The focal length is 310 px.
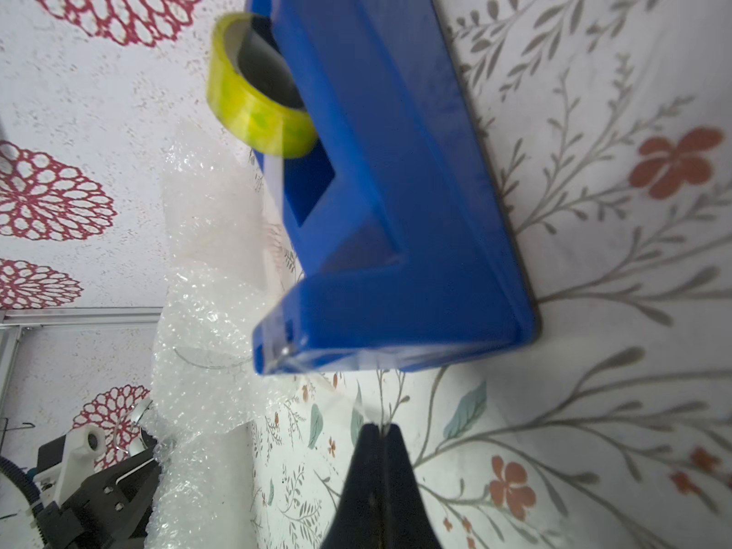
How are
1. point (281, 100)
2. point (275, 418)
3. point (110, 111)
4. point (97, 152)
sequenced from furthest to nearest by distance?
point (97, 152) > point (110, 111) > point (275, 418) > point (281, 100)

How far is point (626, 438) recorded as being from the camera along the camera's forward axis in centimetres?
6.9

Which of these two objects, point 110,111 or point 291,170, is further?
point 110,111

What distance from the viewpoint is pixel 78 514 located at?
298 mm

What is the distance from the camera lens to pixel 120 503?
1.032 ft

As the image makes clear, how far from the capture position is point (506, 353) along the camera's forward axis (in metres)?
0.095

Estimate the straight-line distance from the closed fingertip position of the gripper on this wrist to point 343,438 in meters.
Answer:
0.097

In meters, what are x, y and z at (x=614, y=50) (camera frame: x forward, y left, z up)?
(0.072, -0.062, 0.052)

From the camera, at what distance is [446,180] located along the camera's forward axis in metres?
0.084

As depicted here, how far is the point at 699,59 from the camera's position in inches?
2.34

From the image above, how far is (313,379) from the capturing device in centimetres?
22.2

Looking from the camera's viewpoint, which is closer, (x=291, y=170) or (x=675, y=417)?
(x=675, y=417)

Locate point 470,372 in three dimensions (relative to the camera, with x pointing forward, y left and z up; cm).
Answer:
(10.7, -3.7, -3.2)

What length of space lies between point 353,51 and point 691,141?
82mm

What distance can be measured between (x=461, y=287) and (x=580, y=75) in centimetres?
6.3

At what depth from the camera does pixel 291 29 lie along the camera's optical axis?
0.269 ft

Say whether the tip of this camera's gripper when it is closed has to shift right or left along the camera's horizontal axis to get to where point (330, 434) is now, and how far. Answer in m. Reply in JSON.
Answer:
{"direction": "left", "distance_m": 0.027}

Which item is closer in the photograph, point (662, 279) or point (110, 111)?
point (662, 279)

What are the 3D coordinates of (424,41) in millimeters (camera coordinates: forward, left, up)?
(104, -20, 75)

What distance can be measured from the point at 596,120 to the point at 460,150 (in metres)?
0.035

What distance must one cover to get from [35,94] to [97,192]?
15.6 centimetres

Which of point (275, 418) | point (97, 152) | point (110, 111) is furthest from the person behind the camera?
point (97, 152)

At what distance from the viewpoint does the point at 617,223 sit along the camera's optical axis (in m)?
0.071

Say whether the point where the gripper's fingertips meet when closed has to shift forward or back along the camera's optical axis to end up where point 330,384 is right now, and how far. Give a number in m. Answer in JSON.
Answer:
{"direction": "forward", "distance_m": 0.103}

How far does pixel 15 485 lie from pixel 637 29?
57.0cm

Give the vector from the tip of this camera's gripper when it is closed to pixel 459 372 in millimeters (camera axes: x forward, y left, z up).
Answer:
(15, -29, 16)

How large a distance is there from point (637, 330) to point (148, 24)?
473 millimetres
